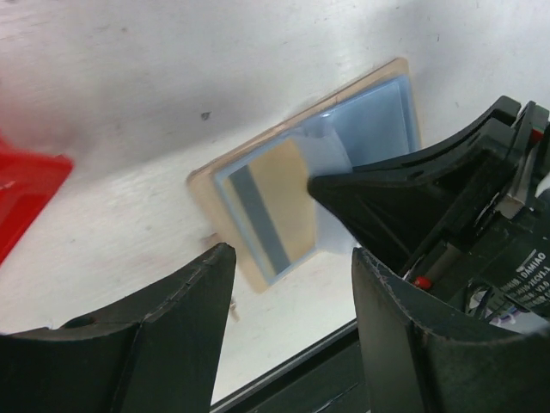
### Could you check if the surface at (352, 336) is closer to the camera than 670 mm? Return JSON.
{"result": true}

### Which of these two is further from the camera: the surface at (317, 332), the surface at (282, 160)? Return JSON.
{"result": "surface at (317, 332)"}

### What depth does the camera see the surface at (379, 113) at? Give it in mm. Return JSON.
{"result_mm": 242}

### How distant is the surface at (219, 386) from the surface at (317, 332)? Give it in mm. Return JSON.
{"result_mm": 92}

### Estimate how far from the lens the surface at (246, 193) is. Give it in mm. Return JSON.
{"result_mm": 227}

